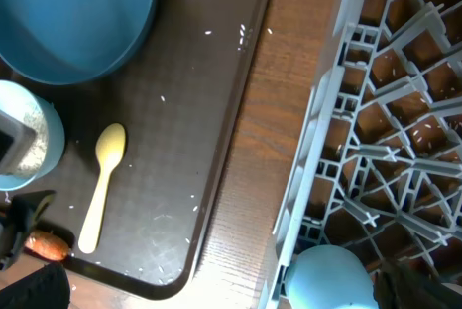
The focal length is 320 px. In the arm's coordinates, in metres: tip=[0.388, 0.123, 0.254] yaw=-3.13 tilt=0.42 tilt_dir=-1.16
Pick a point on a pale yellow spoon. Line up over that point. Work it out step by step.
Pale yellow spoon: pixel (112, 141)
Where the gripper would land: (258, 192)
Offset right in the picture ~ -0.166 m
Offset up in the picture ~ 0.056 m
Picture right, in the arm's axes = (cos(yaw), sin(yaw)) = (cos(-3.13), sin(-3.13)) = (-1.000, -0.012)
Picture up, in the arm's axes = (-sin(yaw), cos(yaw)) = (0.012, -1.000)
Move = offset right * picture right + offset up * picture up = -0.166 * (-1.000, -0.012) + 0.056 * (0.012, -1.000) = (0.167, -0.054) m
Goal = tip + move = (0.388, 0.123) + (0.167, -0.054) = (0.555, 0.069) m
Length of the move = sqrt(0.167**2 + (-0.054)**2) = 0.176 m
Lined up to begin with (within 0.02 m)? 0.176 >= 0.02, so no
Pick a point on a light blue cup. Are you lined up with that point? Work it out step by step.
Light blue cup: pixel (4, 94)
Where the gripper would land: (258, 192)
Offset right in the picture ~ -0.281 m
Offset up in the picture ~ 0.107 m
Picture right, in the arm's axes = (cos(yaw), sin(yaw)) = (cos(-3.13), sin(-3.13)) = (-1.000, -0.012)
Picture up, in the arm's axes = (-sin(yaw), cos(yaw)) = (0.012, -1.000)
Move = offset right * picture right + offset up * picture up = -0.281 * (-1.000, -0.012) + 0.107 * (0.012, -1.000) = (0.282, -0.104) m
Goal = tip + move = (0.388, 0.123) + (0.282, -0.104) = (0.670, 0.019) m
Length of the move = sqrt(0.282**2 + (-0.104)**2) = 0.301 m
Lined up (within 0.02 m)? 0.301 >= 0.02, so no
